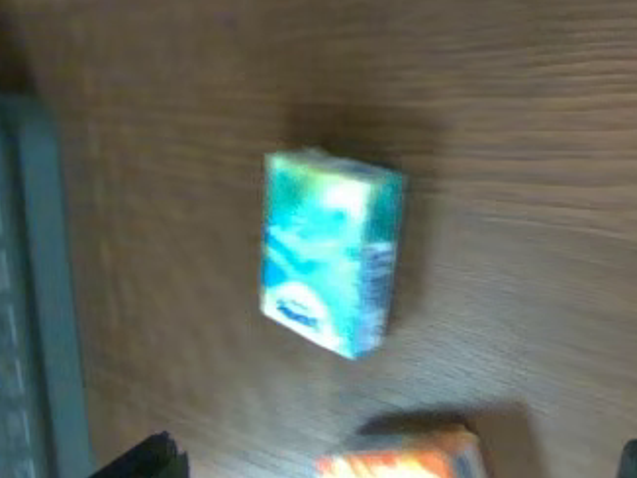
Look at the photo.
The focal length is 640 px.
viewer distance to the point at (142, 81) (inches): 15
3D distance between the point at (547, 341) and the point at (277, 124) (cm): 16
